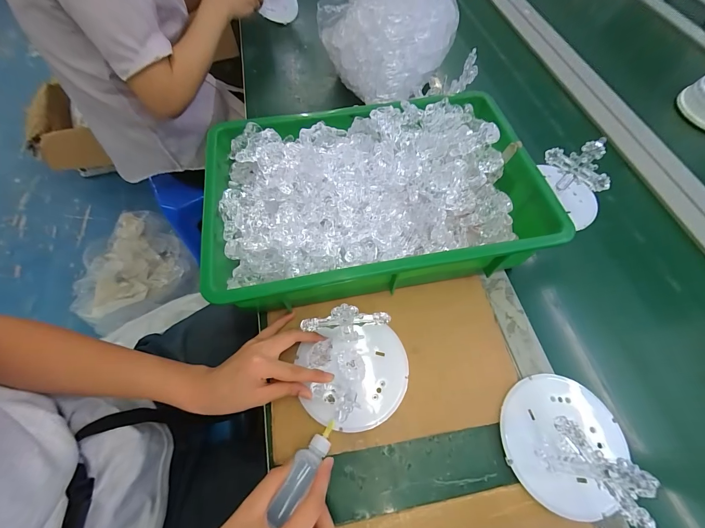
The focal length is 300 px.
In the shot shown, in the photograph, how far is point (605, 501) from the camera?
0.30 m

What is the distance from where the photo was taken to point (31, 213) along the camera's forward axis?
1.42 m

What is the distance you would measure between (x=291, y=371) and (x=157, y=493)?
23.9 cm

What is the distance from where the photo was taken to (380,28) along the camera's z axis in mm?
478

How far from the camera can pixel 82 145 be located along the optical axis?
54.70 inches

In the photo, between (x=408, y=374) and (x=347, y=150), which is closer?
(x=408, y=374)

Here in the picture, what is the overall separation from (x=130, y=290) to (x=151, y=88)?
84.8cm

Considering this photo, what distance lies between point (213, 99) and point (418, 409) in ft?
2.74

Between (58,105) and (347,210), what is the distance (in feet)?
6.23

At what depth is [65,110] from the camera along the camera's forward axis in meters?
1.46

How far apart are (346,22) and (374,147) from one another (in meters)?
0.27

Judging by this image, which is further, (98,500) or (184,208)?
(184,208)

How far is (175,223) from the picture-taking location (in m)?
0.93

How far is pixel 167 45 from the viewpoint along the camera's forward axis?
1.679ft

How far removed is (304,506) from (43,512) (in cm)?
20.0

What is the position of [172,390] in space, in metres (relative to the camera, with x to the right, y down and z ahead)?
(-0.184, 0.129, 0.311)

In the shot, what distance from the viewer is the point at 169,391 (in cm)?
31.1

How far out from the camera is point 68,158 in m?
1.41

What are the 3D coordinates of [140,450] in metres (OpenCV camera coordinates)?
(-0.241, 0.212, 0.344)

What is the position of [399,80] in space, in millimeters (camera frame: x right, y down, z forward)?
(80, -311, 512)

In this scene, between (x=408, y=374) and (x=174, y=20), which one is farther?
(x=174, y=20)

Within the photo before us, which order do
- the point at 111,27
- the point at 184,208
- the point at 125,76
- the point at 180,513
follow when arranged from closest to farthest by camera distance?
the point at 180,513
the point at 111,27
the point at 125,76
the point at 184,208

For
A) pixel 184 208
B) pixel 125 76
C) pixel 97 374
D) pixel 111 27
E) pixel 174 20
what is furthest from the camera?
pixel 184 208
